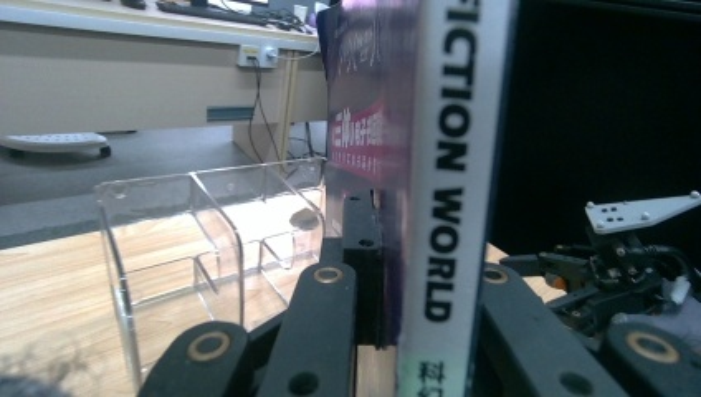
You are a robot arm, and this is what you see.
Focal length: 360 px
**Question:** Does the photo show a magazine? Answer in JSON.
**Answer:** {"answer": true}

